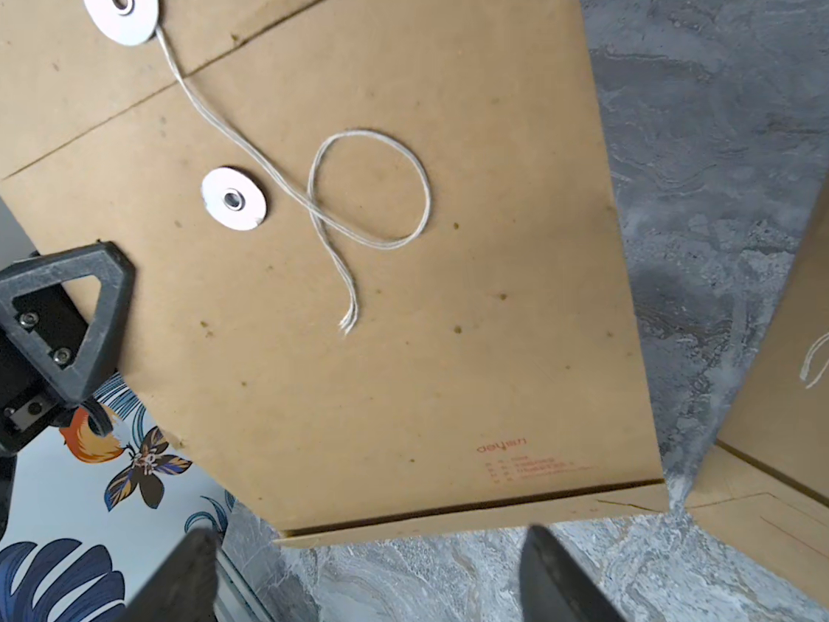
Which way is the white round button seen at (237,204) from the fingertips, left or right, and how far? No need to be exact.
Left by 52 millimetres.
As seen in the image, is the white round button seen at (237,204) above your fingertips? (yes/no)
Yes.
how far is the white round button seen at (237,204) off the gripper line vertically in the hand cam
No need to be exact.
Up by 25 millimetres.
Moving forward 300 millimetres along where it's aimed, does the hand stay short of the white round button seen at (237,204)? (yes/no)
No.
